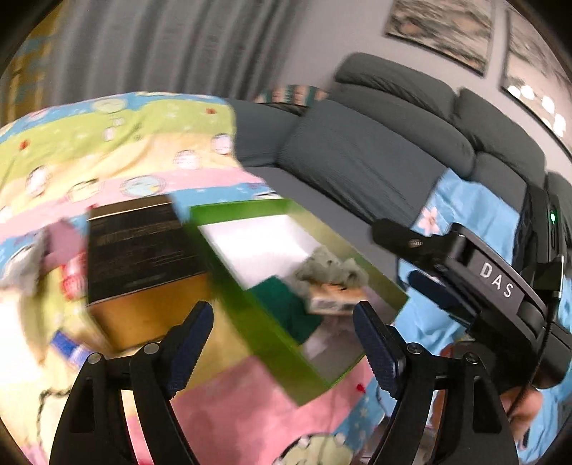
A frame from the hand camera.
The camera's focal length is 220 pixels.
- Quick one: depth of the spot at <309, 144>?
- ~72.6 centimeters
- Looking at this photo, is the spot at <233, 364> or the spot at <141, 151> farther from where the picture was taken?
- The spot at <141, 151>
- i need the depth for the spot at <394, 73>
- ~63.8 centimeters
